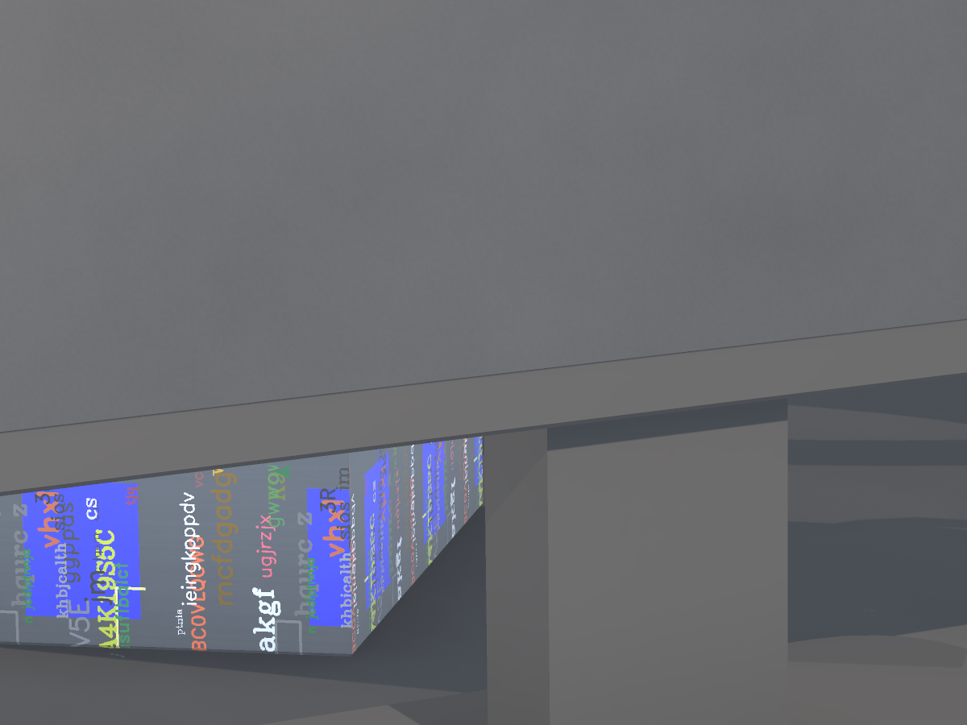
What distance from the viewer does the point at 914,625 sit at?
106.2 cm

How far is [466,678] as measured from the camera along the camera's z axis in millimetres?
1020

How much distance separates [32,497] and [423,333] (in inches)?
8.70

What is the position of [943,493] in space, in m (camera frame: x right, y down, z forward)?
(0.121, 0.035, 1.202)

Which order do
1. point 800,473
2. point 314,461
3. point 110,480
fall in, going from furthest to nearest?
point 800,473 → point 314,461 → point 110,480

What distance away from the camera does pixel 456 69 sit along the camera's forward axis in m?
0.843

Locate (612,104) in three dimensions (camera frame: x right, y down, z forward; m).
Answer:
(0.024, -0.049, 0.861)

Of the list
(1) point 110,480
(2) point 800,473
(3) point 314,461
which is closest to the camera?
(1) point 110,480

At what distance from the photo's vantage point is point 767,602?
2.981 feet

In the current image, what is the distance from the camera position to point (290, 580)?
1.038 m

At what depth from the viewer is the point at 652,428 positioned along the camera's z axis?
889mm

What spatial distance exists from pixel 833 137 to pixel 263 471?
0.661ft

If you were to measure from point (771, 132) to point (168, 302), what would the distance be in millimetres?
131

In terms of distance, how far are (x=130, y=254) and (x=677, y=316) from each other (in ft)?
0.384

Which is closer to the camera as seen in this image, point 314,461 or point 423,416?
point 423,416

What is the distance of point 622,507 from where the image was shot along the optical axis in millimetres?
888

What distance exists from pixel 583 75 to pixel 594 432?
2.84 inches

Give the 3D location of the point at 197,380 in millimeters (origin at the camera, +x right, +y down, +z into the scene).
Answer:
(-52, 3, 827)

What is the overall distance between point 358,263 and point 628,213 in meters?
0.058

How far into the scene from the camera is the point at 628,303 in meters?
0.870

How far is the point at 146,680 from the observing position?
3.351 ft

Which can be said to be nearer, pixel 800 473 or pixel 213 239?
pixel 213 239
